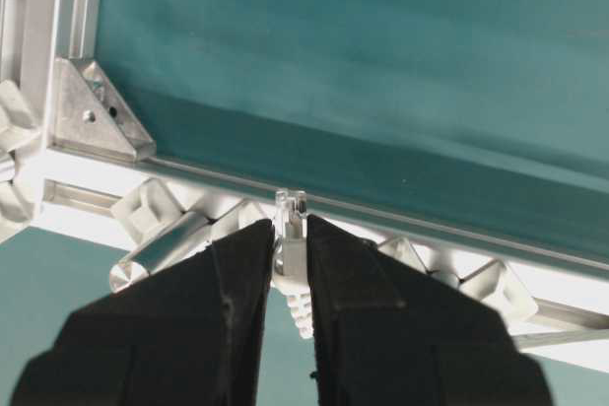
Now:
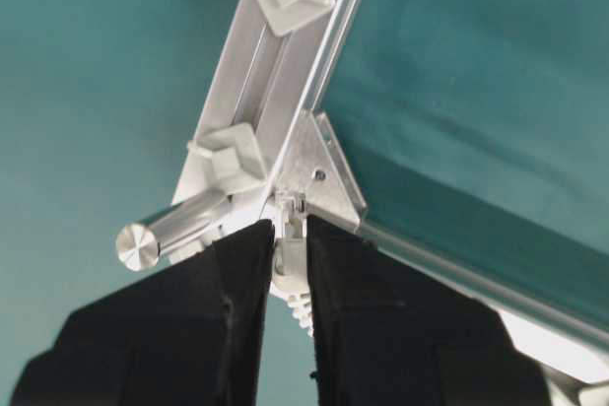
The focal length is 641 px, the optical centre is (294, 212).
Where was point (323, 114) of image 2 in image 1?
[94, 61]
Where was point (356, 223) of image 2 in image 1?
[133, 154]
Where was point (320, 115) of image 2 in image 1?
[91, 63]
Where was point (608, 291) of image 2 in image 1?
[382, 174]
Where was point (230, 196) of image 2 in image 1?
[11, 152]
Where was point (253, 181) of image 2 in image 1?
[28, 134]
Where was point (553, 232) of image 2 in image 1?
[323, 130]
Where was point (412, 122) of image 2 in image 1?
[179, 55]
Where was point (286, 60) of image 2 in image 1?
[29, 14]
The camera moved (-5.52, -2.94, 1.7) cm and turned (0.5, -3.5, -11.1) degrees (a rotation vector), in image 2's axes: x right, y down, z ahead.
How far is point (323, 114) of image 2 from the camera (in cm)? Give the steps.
Same point in image 1: (94, 61)
Lens distortion: small
Without the rotation = (94, 61) rotated by (-0.5, 3.5, 11.1) degrees = (168, 38)
Parallax in x = 168 − 323 = -155 px
Pixels from centre = 168 − 294 = -126 px
Depth = (focal length × move right − pixels from centre × move ahead) / parallax = (641 × (-5.52) − (-126) × 1.7) / (-155) = (-3538.32 − (-214.2)) / (-155) = -3324.12 / (-155) = 21.4 cm
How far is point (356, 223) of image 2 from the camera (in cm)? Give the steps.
Same point in image 1: (133, 154)
Lens distortion: small
Without the rotation = (133, 154) rotated by (-0.5, 3.5, 11.1) degrees = (187, 135)
Parallax in x = 187 − 356 = -169 px
Pixels from centre = 187 − 294 = -107 px
Depth = (focal length × move right − pixels from centre × move ahead) / parallax = (641 × (-5.52) − (-107) × 1.7) / (-169) = (-3538.32 − (-181.9)) / (-169) = -3356.42 / (-169) = 19.9 cm
